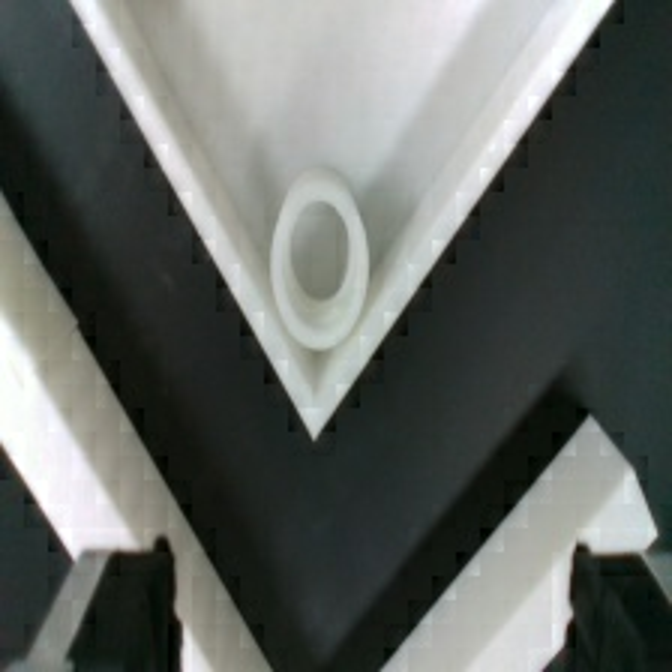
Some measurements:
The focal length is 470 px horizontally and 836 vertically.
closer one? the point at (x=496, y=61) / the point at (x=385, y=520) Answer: point at (x=496, y=61)
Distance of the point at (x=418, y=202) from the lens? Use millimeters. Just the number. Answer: 175
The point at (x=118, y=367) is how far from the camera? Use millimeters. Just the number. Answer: 186
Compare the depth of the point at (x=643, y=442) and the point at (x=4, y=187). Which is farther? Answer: point at (x=643, y=442)
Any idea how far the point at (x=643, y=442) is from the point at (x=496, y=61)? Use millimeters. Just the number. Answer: 113
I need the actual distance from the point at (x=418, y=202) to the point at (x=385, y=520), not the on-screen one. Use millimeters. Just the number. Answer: 77
